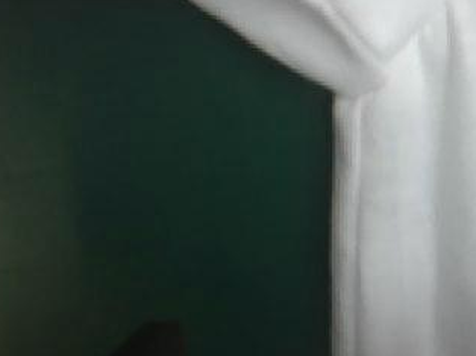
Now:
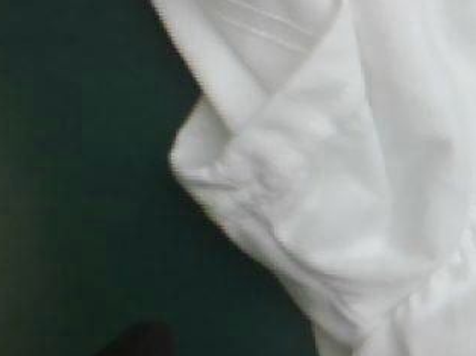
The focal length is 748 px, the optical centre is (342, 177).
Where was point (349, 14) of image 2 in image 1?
out of view
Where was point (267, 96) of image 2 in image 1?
out of view
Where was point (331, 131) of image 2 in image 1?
out of view
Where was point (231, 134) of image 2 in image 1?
out of view
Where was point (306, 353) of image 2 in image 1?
out of view
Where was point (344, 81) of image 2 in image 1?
out of view
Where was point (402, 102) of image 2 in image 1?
out of view
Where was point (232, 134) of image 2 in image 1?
out of view
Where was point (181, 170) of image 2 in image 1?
out of view
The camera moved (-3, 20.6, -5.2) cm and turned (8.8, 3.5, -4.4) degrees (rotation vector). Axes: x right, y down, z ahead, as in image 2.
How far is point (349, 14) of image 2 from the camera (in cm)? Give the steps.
In image 1: out of view, so can't triangulate
Depth by eye ≈ 17.3 cm
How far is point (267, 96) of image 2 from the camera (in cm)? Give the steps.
In image 1: out of view, so can't triangulate
Depth by eye ≈ 18.5 cm
